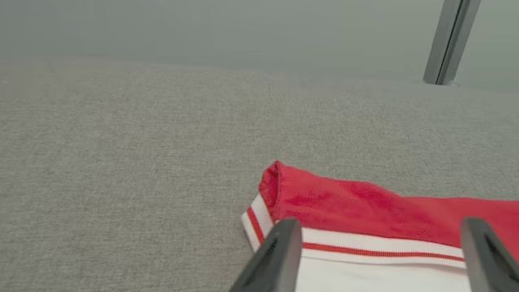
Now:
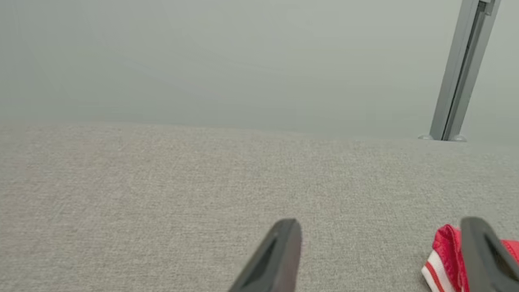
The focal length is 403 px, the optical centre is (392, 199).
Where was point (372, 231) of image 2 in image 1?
[369, 176]
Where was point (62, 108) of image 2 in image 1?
[30, 43]
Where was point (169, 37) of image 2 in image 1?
out of view
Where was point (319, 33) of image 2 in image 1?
out of view
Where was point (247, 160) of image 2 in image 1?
[234, 100]
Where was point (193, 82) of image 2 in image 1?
[171, 16]
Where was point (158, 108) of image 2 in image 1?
[134, 45]
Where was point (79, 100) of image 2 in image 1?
[48, 34]
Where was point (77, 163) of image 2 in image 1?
[49, 101]
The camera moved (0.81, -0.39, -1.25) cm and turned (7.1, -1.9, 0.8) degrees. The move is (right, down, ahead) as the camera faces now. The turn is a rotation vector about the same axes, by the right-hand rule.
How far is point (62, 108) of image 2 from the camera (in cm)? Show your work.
In image 1: (30, 43)
Lens distortion: too large to triangulate
Depth by eye ≈ 63.0 cm
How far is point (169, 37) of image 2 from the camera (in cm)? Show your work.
In image 1: out of view, so can't triangulate
Depth by eye ≈ 60.7 cm
